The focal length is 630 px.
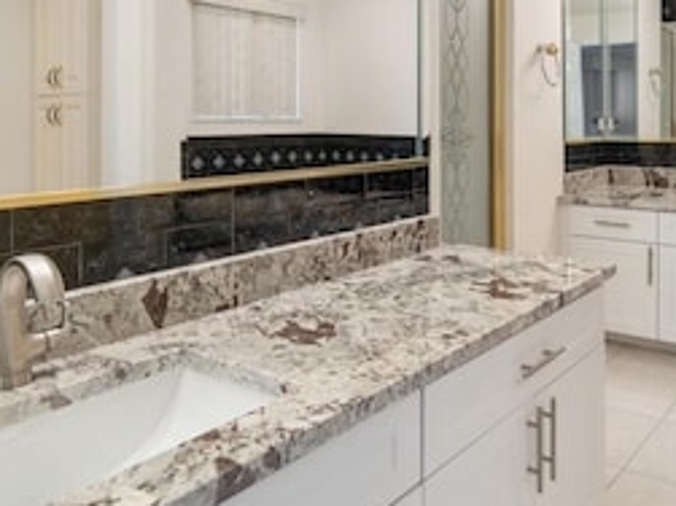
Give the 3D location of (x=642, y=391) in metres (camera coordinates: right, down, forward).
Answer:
(1.37, 0.62, 2.72)

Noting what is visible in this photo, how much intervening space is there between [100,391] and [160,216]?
362mm

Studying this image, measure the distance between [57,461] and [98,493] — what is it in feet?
1.11

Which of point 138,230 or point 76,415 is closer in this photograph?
point 76,415

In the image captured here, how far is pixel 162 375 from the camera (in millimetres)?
1245

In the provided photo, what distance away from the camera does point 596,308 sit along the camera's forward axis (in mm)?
1616

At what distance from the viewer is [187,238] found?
1455 millimetres

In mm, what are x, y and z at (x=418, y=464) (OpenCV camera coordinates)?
(156, 343, 1142)

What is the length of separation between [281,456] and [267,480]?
0.04m

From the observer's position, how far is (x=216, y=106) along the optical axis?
1478 millimetres

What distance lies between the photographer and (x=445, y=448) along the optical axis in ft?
3.91

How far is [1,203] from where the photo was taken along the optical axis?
1223 mm

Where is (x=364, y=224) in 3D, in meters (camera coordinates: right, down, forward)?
(0.10, -0.09, 1.81)

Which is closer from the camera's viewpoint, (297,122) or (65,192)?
(65,192)

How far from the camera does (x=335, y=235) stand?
1723mm

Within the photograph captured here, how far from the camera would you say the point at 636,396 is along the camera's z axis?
8.78ft

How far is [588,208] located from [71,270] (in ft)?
8.13

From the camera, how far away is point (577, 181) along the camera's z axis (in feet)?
10.8

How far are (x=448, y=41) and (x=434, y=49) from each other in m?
0.38

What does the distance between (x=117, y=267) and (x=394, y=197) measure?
78 cm
